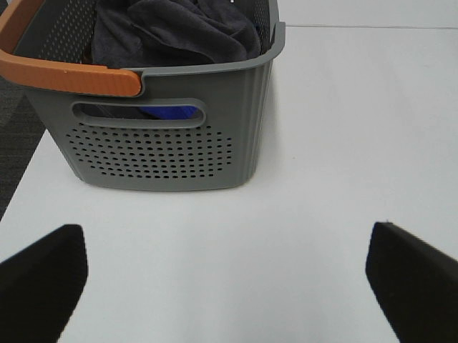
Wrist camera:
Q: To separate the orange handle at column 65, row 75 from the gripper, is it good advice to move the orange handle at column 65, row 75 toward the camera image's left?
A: yes
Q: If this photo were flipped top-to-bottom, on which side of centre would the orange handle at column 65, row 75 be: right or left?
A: left
